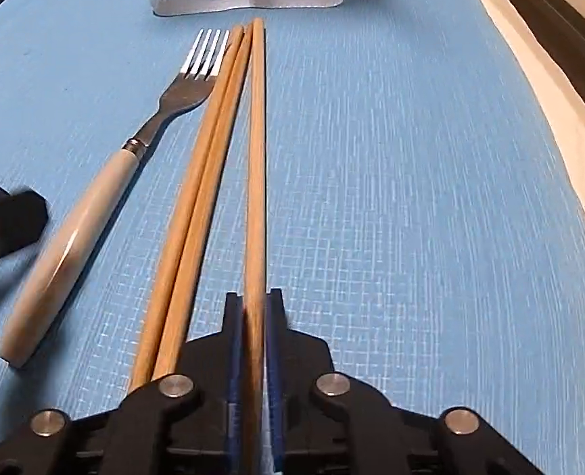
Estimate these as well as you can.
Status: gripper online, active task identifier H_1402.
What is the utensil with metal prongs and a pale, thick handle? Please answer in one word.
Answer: Fork
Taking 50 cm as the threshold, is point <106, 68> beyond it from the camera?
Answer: No.
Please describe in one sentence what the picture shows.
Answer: A dark gripper is positioned around one of three thin wooden sticks resembling chopsticks, with a fork lying to the left on a blue surface.
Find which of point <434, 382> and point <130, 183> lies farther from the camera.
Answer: Point <130, 183>.
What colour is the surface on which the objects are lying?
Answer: The surface is blue.
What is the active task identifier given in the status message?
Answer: The active task identifier is H_1402.
